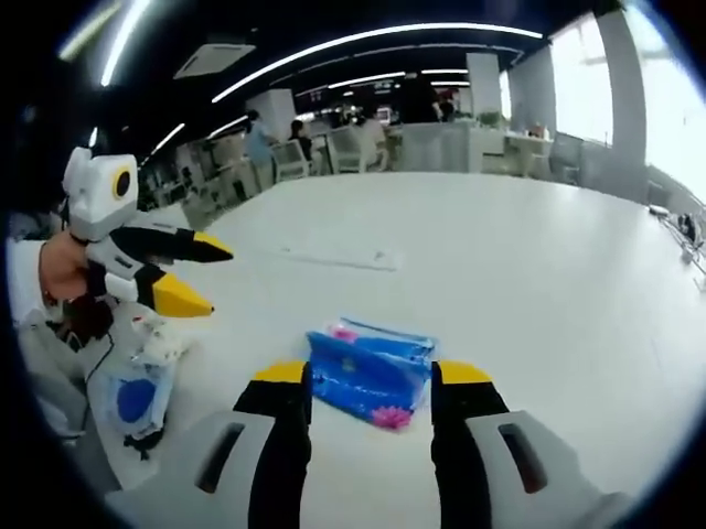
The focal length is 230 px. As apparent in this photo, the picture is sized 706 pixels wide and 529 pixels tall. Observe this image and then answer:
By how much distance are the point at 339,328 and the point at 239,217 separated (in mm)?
668

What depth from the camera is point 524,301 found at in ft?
0.868

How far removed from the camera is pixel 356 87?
2657 mm

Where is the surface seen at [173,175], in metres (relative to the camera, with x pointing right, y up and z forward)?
(-4.135, 1.769, 3.546)

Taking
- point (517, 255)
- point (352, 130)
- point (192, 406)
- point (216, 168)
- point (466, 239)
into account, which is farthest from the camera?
point (216, 168)

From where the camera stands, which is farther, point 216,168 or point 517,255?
point 216,168

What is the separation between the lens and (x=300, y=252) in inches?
18.09

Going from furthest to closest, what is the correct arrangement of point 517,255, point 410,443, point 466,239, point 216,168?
1. point 216,168
2. point 466,239
3. point 517,255
4. point 410,443

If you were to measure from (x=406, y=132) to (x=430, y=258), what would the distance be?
1.276m

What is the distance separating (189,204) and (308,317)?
517.9cm

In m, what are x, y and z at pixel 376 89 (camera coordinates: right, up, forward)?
(0.161, 2.331, 2.634)

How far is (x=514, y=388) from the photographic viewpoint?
17.4 cm

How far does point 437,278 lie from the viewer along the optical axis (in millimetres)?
338

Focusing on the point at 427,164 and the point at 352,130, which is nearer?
the point at 427,164

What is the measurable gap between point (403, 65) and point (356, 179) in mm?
4785

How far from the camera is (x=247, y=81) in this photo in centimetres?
325.1

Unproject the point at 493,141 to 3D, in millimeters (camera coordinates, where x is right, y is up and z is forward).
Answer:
(2554, 2307, 3720)

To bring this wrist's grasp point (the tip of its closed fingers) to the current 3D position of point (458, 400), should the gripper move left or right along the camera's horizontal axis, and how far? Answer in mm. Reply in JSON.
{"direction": "right", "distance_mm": 21}

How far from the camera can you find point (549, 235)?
1.243ft

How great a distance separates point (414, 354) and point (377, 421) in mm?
83

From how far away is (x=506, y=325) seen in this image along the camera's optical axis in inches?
9.51

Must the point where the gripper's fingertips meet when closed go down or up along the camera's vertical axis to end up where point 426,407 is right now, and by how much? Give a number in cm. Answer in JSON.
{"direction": "down", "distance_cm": 8.8}

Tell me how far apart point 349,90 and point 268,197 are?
9.143ft

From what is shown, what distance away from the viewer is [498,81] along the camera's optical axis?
3.522 m

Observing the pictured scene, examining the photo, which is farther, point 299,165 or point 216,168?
point 216,168

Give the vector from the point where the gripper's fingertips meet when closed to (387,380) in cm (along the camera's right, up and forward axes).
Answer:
(1.0, -6.3, 7.4)

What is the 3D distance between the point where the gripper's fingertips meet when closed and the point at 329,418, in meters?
0.128
